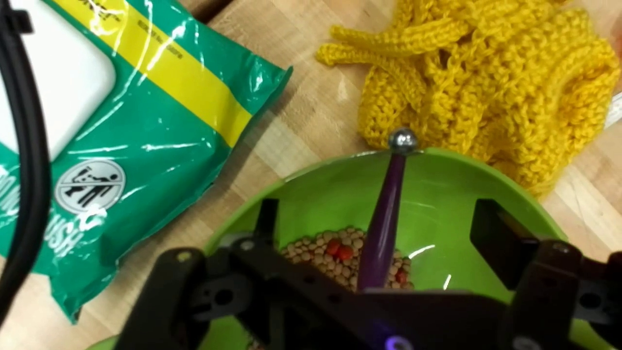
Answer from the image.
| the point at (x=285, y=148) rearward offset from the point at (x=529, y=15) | 0.054 metres. |
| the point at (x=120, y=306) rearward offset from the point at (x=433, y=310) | 0.118 metres. |
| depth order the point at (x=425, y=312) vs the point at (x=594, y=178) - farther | The point at (x=594, y=178). |
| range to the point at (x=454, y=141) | 0.190 metres. |
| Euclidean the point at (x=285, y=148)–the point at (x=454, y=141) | 0.101 metres. |
